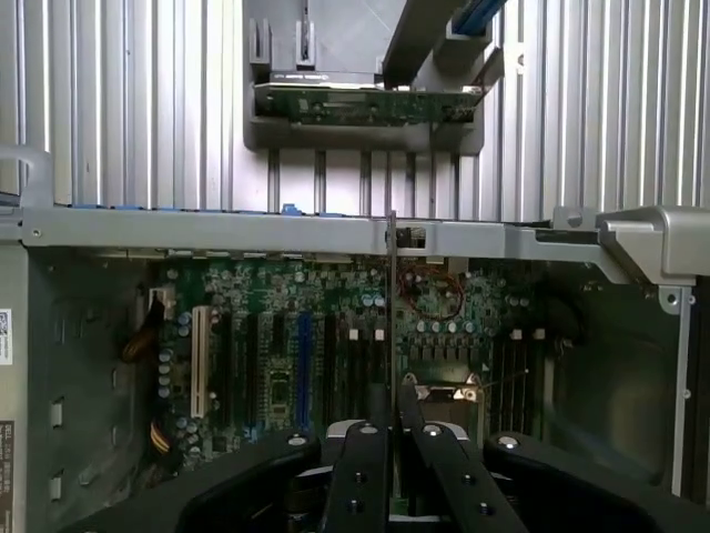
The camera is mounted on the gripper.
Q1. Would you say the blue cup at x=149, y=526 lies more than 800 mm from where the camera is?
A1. Not in frame

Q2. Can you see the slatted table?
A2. Yes

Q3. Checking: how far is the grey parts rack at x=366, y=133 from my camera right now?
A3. Roughly 370 mm

